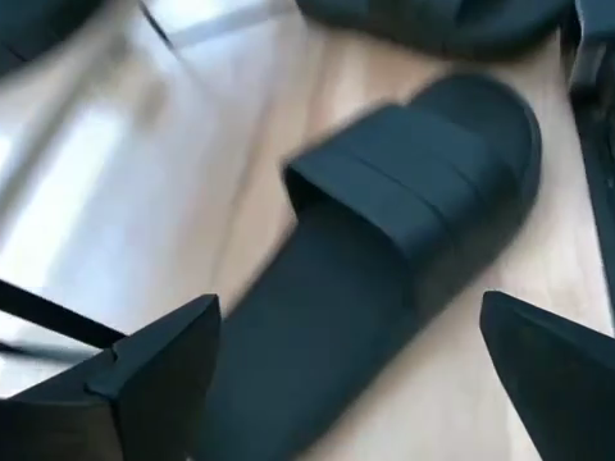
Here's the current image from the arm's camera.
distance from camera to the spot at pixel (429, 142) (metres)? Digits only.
0.20

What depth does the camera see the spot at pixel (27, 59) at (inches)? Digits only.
9

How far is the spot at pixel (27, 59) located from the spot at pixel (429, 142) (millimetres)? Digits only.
227

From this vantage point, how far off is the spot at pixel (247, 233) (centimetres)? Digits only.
31

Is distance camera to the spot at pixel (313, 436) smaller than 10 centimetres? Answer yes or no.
no

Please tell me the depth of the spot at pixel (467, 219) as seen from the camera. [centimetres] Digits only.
19

